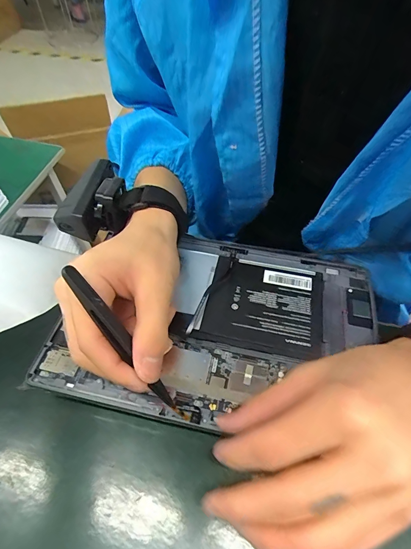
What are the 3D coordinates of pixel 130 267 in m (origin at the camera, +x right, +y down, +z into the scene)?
(-0.049, -0.005, 0.209)

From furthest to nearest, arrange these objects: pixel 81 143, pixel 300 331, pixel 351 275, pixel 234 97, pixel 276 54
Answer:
1. pixel 81 143
2. pixel 351 275
3. pixel 300 331
4. pixel 234 97
5. pixel 276 54

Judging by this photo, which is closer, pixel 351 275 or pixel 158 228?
pixel 158 228

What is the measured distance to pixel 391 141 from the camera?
205 millimetres

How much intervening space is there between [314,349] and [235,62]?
21.3 centimetres

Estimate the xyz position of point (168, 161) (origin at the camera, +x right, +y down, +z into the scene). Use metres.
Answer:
(-0.037, -0.112, 0.313)

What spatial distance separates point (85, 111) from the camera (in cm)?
111.8

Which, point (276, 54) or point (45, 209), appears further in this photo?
point (45, 209)

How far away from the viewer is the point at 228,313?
27.3 centimetres

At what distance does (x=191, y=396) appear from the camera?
23.0 cm

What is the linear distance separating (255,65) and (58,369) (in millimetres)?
254

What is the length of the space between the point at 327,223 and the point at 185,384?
0.621 ft

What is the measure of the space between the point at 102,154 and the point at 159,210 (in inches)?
34.59

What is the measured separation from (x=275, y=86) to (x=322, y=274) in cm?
16.5

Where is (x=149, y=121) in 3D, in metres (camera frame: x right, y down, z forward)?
(-0.056, -0.153, 0.319)

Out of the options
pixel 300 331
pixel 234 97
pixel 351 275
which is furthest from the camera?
pixel 351 275

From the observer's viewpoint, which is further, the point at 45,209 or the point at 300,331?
the point at 45,209

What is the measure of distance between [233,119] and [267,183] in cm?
6.4

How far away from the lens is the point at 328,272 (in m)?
0.301

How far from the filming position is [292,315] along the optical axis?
0.887 ft

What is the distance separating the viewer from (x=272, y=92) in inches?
8.48

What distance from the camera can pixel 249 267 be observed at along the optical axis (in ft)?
0.990

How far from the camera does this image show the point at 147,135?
0.327 metres
